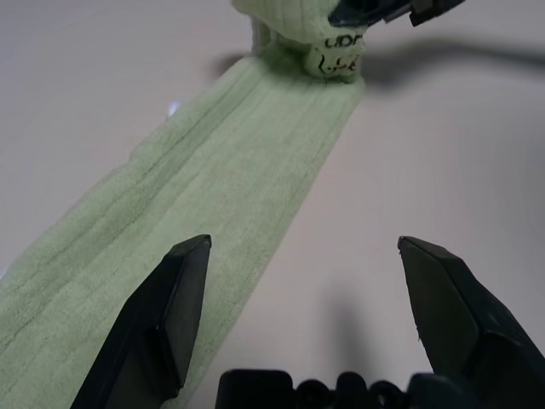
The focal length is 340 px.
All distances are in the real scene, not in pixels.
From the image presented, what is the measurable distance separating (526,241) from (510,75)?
0.22 m

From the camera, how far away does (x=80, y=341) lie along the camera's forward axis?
0.15m

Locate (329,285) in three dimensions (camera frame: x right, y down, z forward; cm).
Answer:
(3.2, 4.3, 18.3)

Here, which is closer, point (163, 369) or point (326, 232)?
point (163, 369)

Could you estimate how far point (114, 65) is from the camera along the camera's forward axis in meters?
0.33

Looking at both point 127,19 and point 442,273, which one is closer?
point 442,273

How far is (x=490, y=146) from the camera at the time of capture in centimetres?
26.0

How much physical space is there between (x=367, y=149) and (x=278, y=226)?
0.10 m

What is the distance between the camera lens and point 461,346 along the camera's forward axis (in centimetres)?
8.2

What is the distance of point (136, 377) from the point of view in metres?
0.07

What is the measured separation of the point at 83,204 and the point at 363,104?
0.764 ft

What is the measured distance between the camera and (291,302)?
0.576ft

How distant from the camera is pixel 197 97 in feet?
0.87

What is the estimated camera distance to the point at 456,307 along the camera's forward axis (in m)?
0.09

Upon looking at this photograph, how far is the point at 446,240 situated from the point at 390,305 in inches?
2.38

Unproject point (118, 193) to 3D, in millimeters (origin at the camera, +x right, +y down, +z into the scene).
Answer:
(-93, -8, 203)

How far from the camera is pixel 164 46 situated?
0.35m

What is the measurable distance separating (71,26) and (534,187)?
0.48m

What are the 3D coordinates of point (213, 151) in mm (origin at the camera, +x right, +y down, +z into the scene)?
(-40, -38, 229)

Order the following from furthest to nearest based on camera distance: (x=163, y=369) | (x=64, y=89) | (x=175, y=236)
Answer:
(x=64, y=89) > (x=175, y=236) > (x=163, y=369)

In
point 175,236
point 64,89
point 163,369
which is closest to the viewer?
point 163,369

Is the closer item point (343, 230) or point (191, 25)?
point (343, 230)

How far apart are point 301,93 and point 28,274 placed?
229mm
